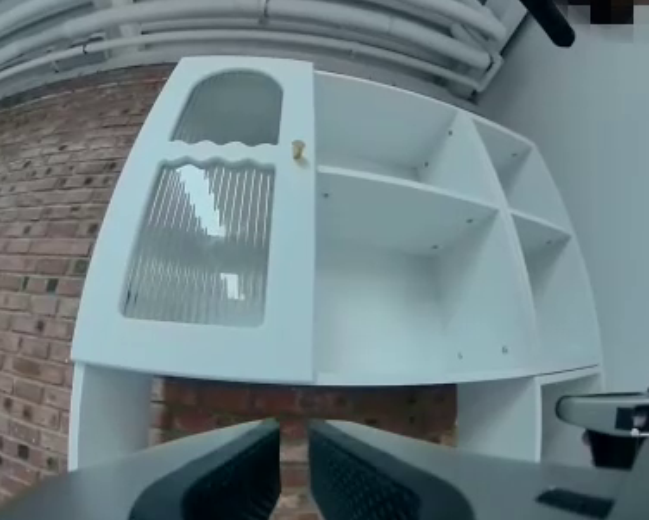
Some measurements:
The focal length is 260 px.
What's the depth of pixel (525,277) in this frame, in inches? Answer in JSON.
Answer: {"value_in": 17.8}
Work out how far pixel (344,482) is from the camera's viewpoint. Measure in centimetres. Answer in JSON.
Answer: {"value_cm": 7.6}
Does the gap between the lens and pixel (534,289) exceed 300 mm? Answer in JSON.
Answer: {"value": true}
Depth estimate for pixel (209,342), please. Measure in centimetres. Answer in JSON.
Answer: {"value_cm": 27.0}
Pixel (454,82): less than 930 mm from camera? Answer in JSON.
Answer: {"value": false}
